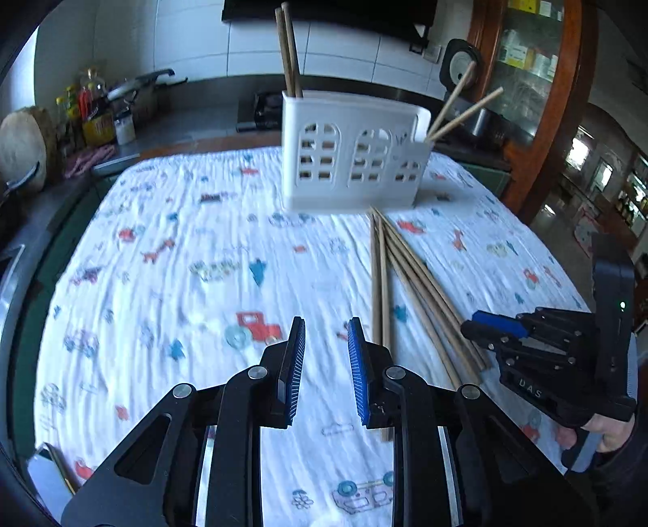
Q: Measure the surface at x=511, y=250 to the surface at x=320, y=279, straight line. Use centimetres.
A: 31.3 centimetres
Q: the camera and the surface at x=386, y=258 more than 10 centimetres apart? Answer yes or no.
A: yes
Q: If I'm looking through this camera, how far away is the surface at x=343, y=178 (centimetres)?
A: 28.4 centimetres
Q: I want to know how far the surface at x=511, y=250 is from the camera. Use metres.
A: 0.318 metres
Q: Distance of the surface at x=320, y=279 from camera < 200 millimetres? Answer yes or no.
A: no
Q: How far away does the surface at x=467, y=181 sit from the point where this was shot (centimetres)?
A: 48.5 centimetres
